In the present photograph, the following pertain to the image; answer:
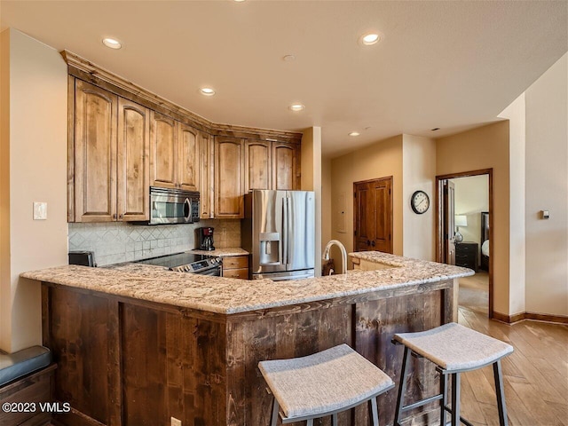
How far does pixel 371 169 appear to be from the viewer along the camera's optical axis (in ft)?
16.3

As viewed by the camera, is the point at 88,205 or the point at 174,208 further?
the point at 174,208

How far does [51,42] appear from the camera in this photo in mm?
1907

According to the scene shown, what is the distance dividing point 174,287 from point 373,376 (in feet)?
3.29

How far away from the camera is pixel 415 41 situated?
187 cm

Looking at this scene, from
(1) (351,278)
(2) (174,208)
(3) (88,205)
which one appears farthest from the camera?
(2) (174,208)

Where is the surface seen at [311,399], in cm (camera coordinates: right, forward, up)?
(10, 100, -67)

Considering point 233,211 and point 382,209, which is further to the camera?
point 382,209

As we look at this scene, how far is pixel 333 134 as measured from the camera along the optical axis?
419 cm

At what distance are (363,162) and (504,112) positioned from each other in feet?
7.08

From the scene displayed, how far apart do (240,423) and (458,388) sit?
104 cm

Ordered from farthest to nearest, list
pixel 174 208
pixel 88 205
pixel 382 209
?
pixel 382 209 → pixel 174 208 → pixel 88 205

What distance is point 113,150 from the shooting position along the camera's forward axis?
93.5 inches

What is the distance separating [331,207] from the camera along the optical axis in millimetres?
6340

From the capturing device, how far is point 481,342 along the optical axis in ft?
4.69

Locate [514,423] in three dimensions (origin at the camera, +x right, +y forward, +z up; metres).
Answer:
(1.53, 1.85, -1.40)

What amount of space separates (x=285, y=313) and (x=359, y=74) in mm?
2002

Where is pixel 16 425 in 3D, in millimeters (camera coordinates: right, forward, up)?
(-1602, 1662, -1272)

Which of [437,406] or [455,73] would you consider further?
[455,73]

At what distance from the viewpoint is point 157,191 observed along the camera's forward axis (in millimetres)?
2799

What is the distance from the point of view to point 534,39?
1.88m

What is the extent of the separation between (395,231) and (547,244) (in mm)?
1808

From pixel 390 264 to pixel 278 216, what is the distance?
1.64 metres
